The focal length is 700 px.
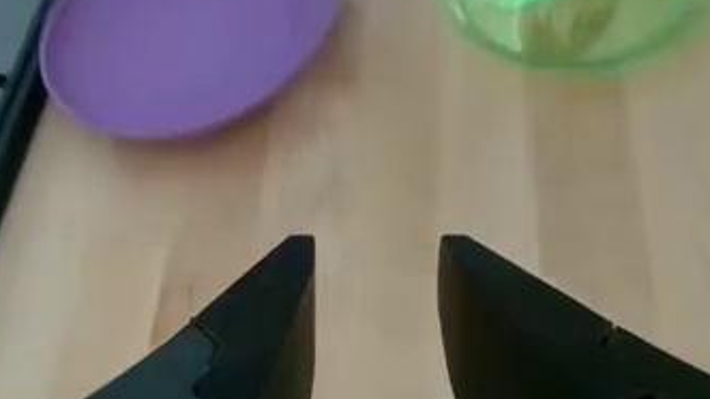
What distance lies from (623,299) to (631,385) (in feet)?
0.882

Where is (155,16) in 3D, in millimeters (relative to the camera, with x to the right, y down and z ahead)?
(-135, -124, 456)

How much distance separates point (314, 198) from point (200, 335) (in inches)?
11.67

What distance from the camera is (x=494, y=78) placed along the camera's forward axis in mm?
382

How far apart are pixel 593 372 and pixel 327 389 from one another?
0.874 feet

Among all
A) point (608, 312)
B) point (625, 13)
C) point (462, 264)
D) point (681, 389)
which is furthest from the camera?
point (625, 13)

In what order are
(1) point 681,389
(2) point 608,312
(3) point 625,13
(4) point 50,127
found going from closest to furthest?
(1) point 681,389, (2) point 608,312, (3) point 625,13, (4) point 50,127

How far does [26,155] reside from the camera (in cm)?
42.1

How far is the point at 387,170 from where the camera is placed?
368 mm

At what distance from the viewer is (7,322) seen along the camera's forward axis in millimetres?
367

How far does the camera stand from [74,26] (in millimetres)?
442

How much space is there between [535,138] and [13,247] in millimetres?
295

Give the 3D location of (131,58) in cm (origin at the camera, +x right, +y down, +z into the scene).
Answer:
(-14.6, -9.2, 44.1)

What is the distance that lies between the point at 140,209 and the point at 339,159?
0.116 m

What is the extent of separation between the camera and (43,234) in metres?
0.390

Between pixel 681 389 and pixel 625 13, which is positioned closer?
pixel 681 389

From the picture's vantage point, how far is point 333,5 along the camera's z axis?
1.333 feet

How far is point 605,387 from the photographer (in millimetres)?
64

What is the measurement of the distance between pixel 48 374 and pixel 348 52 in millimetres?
241

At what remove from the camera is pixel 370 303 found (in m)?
0.335

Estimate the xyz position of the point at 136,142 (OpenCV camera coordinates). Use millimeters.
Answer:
(-132, -34, 410)

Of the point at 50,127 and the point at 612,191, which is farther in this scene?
the point at 50,127
